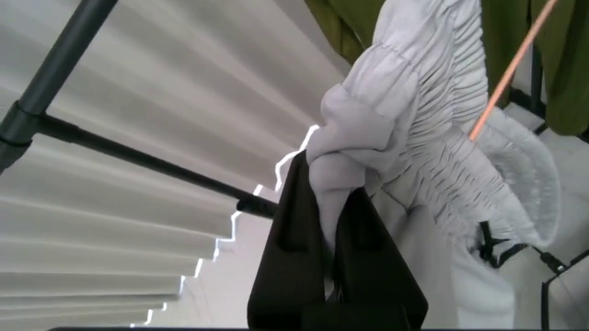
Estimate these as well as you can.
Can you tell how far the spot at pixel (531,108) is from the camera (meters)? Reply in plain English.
1.00 m from the camera.
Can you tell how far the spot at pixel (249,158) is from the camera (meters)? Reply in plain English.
1.48 m from the camera.
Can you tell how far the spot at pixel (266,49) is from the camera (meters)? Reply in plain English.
1.11 m from the camera.
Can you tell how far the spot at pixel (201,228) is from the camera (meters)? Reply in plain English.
1.62 m from the camera.
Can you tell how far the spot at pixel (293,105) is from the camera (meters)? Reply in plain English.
1.32 m from the camera.
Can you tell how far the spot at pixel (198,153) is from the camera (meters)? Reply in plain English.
1.27 m from the camera.
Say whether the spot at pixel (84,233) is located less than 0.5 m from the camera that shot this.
nope
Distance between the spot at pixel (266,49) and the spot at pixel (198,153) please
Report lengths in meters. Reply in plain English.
My estimate is 0.51 m.
